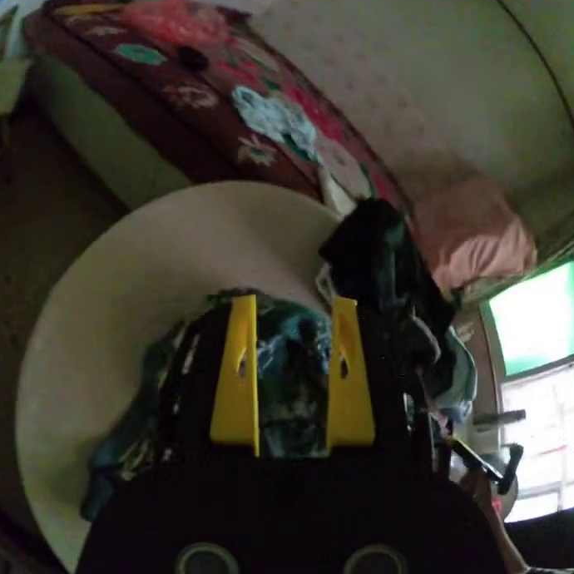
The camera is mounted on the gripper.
[INFO] the surface at (189, 249) camera distance (cm): 35.0
[INFO] camera proximity the surface at (434, 309) vs the surface at (129, 324): surface at (129, 324)
[INFO] camera-to-surface at (129, 289) distance (cm): 27.2
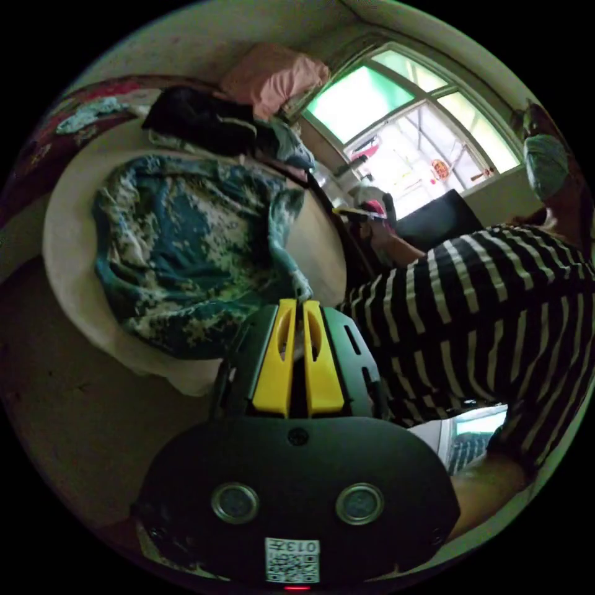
[INFO] the surface at (233, 251) camera distance (cm): 37.6
[INFO] camera proximity the surface at (219, 272) vs the surface at (196, 290): surface at (196, 290)
[INFO] camera-to-surface at (167, 230) distance (cm): 27.1
